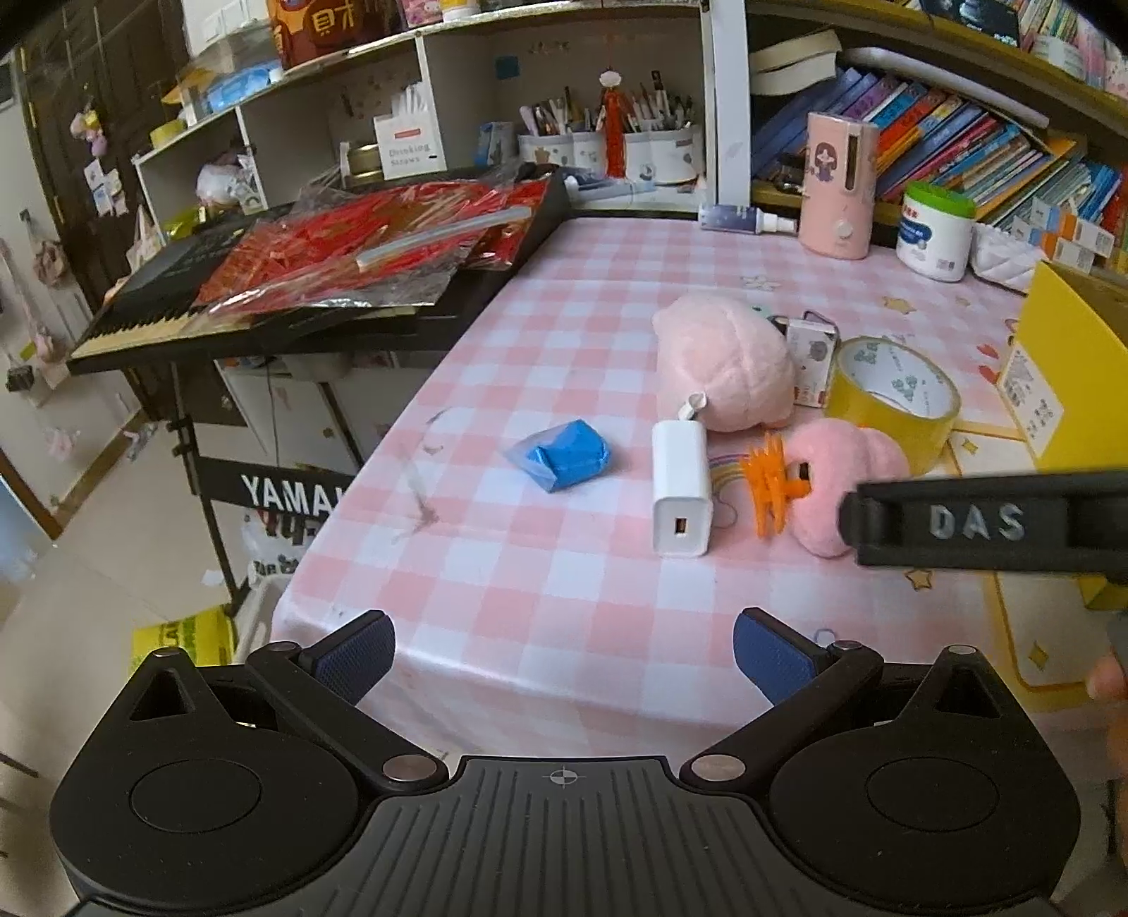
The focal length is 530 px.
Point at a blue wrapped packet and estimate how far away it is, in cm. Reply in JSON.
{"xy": [565, 454], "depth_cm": 27.3}
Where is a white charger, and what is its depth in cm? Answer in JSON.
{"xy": [679, 490], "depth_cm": 21.9}
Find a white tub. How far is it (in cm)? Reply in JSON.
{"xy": [933, 228], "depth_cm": 41.7}
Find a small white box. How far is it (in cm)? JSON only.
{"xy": [811, 355], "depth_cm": 29.0}
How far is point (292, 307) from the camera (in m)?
0.39
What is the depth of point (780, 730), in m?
0.07
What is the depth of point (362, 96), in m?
0.78
